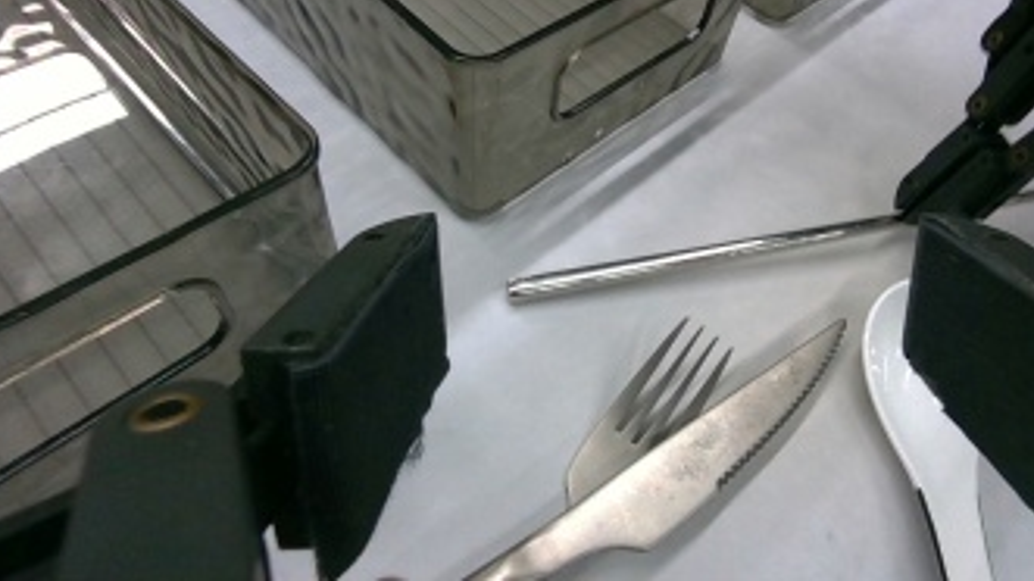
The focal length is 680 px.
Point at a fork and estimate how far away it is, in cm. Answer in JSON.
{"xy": [632, 429], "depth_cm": 20.3}
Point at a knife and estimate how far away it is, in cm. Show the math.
Location: (670, 482)
Endpoints: (655, 450), (696, 509)
Span in the image = √((696 - 655)² + (509 - 450)²) = 72 px
True span ≈ 1.8 cm
Depth = focal length · true span / span in the image = 680 · 1.8 / 72 = 17.0 cm
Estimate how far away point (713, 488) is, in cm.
18.3
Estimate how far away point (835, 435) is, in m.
0.213
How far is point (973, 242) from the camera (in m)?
0.087
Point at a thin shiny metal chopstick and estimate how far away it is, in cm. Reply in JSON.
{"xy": [532, 288], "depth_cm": 22.6}
